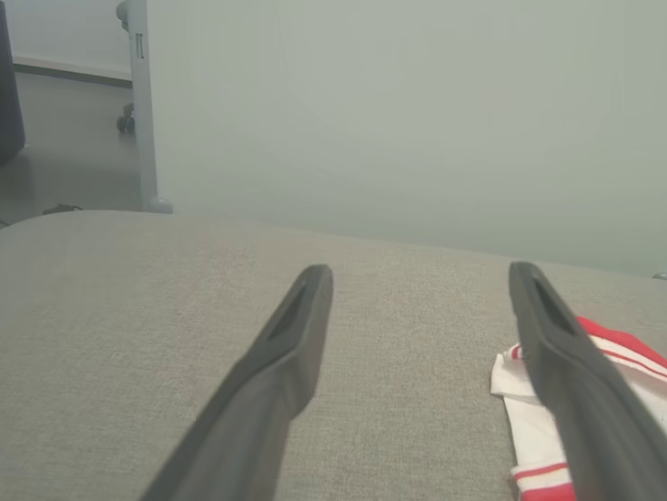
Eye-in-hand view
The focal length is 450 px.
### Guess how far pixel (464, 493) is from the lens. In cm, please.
About 22.3cm.

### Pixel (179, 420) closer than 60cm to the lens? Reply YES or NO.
YES

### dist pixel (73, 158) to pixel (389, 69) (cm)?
Straight line: 154.9cm.

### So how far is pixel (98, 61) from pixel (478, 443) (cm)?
Around 303.4cm, point to point.

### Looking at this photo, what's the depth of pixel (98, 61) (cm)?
It's roughly 271.2cm from the lens.

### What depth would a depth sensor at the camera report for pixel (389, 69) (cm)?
Maybe 66.3cm.

